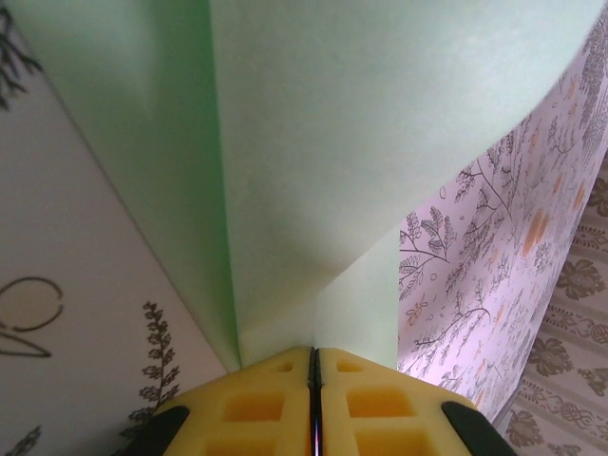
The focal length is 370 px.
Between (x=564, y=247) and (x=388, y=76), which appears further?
(x=564, y=247)

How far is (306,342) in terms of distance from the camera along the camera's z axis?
8.9 cm

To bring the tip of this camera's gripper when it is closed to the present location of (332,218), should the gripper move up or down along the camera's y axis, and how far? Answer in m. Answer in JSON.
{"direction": "up", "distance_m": 0.037}

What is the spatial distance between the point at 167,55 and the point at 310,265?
0.047 meters

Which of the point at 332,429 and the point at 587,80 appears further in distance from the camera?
the point at 587,80

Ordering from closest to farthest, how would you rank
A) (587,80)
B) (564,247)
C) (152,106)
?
(152,106), (587,80), (564,247)

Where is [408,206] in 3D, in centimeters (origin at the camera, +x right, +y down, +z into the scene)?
(2.5, -0.5, 9.2)

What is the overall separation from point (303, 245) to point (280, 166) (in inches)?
0.71

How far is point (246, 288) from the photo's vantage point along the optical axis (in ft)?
0.233

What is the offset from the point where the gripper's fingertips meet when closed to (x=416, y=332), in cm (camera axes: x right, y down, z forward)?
(4.3, 0.8, 5.9)

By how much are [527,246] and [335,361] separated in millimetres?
264

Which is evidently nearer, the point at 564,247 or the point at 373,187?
the point at 373,187

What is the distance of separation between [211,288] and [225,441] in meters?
0.025

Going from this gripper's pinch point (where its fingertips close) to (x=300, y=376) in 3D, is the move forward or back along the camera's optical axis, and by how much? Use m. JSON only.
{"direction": "back", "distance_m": 0.020}

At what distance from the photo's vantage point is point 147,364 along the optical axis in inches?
2.37

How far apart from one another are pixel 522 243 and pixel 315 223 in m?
0.250

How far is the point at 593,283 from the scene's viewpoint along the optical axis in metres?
0.585

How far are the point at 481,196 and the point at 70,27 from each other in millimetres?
160

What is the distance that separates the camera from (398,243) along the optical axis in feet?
0.340

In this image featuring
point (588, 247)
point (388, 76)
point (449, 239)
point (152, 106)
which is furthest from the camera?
point (588, 247)

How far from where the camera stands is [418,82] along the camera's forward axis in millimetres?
74

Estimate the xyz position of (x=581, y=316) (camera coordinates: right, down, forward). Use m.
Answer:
(0.443, 0.142, 0.591)

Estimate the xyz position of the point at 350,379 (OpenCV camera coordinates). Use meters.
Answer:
(0.008, 0.030, 0.072)

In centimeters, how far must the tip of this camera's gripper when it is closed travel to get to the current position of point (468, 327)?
16.0

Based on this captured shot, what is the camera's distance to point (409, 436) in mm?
58

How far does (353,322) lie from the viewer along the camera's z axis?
0.098m

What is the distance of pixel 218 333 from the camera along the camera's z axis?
7.0cm
